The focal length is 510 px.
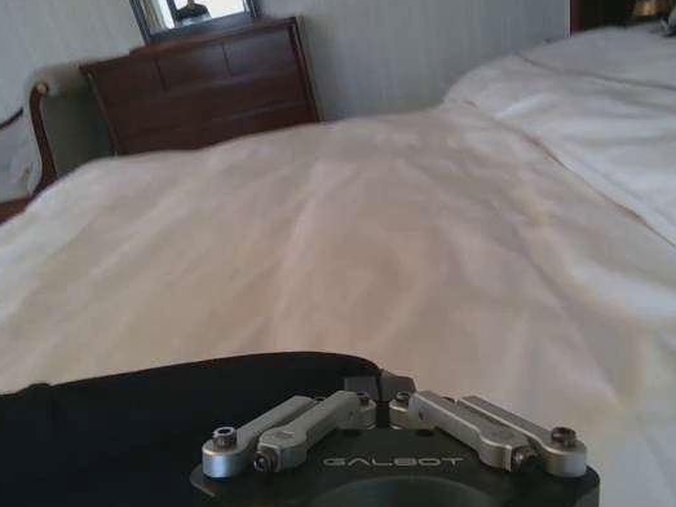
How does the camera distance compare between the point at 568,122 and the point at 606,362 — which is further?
the point at 568,122

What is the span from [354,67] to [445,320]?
2920 mm

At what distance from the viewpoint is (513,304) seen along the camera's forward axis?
1.410 feet

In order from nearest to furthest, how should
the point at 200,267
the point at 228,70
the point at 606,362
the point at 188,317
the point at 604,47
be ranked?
the point at 606,362, the point at 188,317, the point at 200,267, the point at 604,47, the point at 228,70

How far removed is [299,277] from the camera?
21.58 inches

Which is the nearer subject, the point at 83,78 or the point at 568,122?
the point at 568,122

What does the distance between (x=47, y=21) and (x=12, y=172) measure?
90.3 centimetres

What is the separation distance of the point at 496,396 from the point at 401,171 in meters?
0.489

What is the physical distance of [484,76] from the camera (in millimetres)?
1198

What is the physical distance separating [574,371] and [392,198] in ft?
1.248

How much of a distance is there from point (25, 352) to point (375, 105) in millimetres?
2901

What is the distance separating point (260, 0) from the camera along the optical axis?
2.946 m

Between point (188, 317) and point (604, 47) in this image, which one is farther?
point (604, 47)

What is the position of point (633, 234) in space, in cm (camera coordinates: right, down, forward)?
(29.0, -1.8, 48.7)

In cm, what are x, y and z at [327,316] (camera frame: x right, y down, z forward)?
(-0.9, 5.9, 47.3)

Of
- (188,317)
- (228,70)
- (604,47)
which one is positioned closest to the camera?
(188,317)

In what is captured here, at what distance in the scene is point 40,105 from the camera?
2.491 meters

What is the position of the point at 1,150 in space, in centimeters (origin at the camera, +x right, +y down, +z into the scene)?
(-206.3, -63.1, 315.9)

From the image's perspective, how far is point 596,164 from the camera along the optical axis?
59.7 centimetres

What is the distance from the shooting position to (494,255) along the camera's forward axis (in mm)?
507

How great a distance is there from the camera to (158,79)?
8.762 feet

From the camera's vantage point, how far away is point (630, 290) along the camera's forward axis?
41.1 centimetres

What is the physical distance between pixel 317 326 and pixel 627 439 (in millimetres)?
259
